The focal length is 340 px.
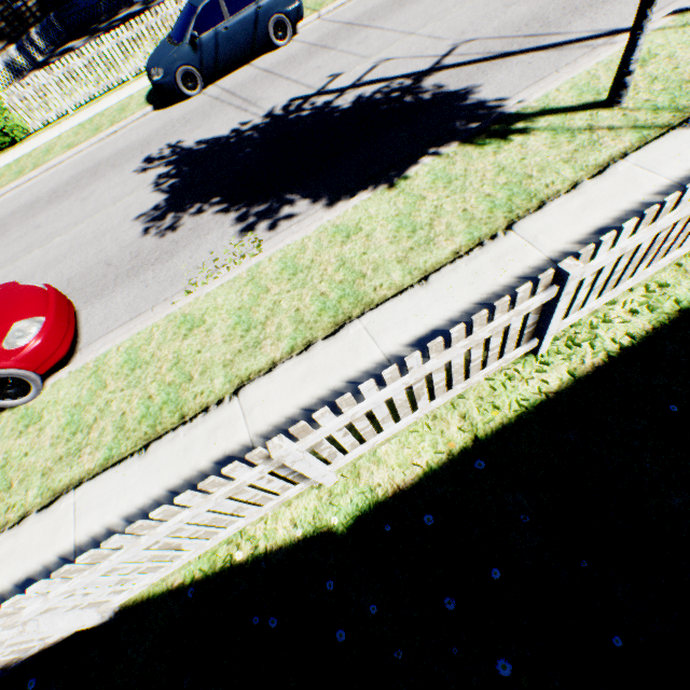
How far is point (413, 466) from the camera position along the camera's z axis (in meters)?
3.36

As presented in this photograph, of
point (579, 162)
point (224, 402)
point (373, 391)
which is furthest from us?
point (579, 162)

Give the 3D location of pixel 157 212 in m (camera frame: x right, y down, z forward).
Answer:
(-3.92, -2.77, 7.24)

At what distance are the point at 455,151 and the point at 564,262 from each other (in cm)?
380

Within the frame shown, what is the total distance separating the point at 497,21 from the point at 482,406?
885 cm

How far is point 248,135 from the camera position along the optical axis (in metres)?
7.93

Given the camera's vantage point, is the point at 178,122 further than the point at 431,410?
Yes

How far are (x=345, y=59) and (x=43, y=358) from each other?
924cm

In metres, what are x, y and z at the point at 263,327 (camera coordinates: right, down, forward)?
(-1.10, -0.24, 4.67)

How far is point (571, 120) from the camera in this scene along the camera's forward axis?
510 cm

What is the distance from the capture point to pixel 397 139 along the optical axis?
246 inches

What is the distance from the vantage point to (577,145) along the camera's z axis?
481 centimetres

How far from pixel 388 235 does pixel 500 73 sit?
4.45m

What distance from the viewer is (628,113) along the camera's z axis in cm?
485

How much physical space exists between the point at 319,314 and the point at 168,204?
5093 millimetres

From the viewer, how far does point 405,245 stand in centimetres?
473

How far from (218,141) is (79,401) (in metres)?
6.56

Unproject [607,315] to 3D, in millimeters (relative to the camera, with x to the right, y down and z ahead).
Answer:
(2736, -309, 3596)

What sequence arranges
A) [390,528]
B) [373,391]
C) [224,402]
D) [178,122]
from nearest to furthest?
[373,391], [390,528], [224,402], [178,122]

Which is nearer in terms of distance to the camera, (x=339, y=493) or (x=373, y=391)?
(x=373, y=391)

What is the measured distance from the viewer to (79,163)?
393 inches

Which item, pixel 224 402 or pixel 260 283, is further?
pixel 260 283

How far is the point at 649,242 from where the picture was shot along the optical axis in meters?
2.99
